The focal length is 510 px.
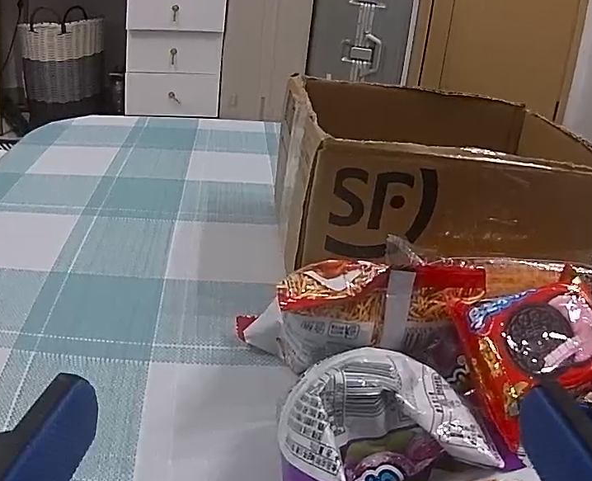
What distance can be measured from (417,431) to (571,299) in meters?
0.083

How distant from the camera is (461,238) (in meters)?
0.255

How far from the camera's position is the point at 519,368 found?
0.166m

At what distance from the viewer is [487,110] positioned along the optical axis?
1.232ft

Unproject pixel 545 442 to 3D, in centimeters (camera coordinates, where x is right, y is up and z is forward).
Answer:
(5.3, -4.3, 9.3)

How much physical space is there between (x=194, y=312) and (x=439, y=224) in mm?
140

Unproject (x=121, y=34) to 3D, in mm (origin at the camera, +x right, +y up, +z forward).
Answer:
(-668, 781, 1743)

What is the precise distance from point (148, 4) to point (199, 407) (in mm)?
1640

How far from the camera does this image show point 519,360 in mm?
167

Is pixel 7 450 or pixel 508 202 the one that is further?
pixel 508 202

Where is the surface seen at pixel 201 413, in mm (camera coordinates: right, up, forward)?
(-42, -76, 213)

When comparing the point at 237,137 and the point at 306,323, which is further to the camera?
the point at 237,137

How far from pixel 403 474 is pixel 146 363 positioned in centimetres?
13.6

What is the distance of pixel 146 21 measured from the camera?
156.0 cm

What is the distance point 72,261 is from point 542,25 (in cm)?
255.3

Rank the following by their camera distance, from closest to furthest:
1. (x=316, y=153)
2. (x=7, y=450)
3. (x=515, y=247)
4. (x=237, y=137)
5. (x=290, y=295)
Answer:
(x=7, y=450) < (x=290, y=295) < (x=316, y=153) < (x=515, y=247) < (x=237, y=137)

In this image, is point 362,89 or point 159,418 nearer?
point 159,418

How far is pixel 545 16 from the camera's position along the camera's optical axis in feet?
7.025

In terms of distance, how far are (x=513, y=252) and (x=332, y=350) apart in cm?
13.1

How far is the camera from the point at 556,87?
2339mm

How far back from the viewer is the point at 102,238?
333 millimetres

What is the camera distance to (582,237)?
0.860 feet

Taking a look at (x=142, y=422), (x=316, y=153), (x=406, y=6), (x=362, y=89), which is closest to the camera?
(x=142, y=422)
